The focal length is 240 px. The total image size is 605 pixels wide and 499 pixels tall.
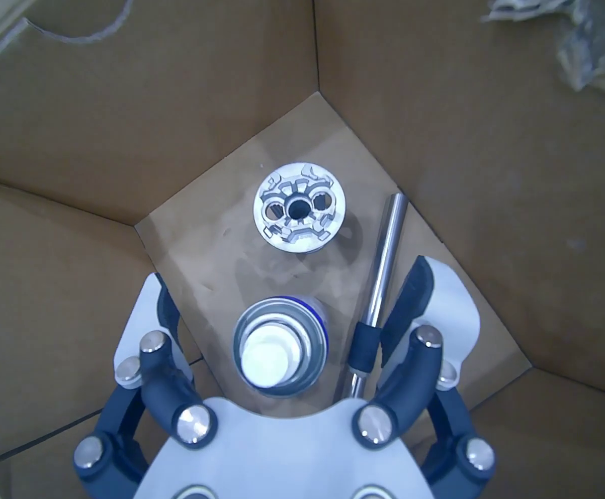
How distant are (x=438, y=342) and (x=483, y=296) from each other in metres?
0.143

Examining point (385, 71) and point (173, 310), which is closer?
point (173, 310)

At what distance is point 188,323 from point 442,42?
24.1 centimetres

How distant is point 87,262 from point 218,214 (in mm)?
99

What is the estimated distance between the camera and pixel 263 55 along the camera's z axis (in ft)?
0.509

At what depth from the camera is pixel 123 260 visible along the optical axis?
7.46 inches

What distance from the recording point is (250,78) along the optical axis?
16.5 centimetres

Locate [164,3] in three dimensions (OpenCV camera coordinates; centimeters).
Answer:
(-6.5, -11.5, 10.2)

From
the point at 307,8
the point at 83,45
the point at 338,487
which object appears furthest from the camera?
the point at 307,8

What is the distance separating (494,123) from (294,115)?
0.166 metres

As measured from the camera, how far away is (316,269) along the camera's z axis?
20.1 centimetres

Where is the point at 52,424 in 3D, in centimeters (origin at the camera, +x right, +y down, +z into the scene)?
(-10.8, 7.6, 9.3)

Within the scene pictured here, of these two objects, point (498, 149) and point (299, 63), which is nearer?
point (498, 149)

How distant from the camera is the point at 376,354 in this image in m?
0.181

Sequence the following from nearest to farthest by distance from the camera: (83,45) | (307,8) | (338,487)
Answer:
(338,487) < (83,45) < (307,8)

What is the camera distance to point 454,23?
0.079 metres

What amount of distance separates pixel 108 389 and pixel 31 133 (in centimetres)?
14.1

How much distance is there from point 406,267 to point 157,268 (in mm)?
214

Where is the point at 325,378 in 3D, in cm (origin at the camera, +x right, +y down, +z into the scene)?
(1.6, 10.1, 18.7)

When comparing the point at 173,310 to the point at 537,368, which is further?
the point at 537,368

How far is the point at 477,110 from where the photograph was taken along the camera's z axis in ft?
0.312

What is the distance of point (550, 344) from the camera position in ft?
0.456

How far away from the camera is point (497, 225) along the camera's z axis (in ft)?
0.410
